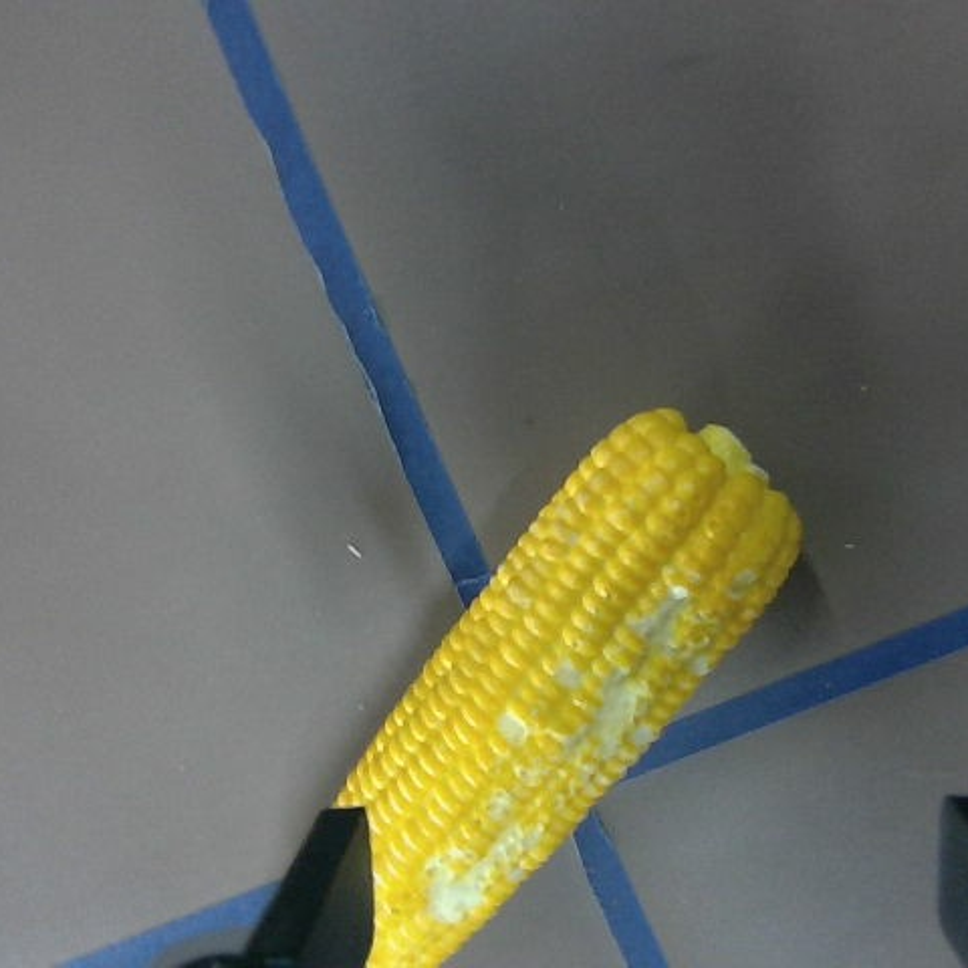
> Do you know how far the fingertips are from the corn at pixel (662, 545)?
54 millimetres
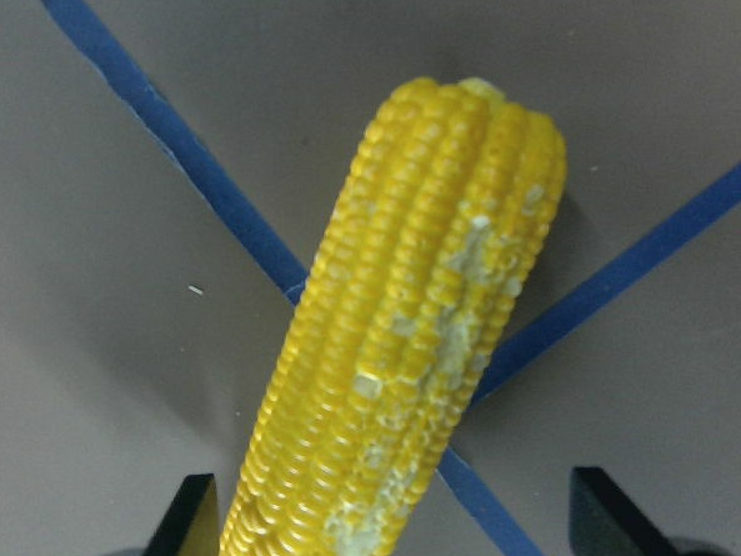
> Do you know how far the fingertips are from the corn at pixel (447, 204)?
81 millimetres
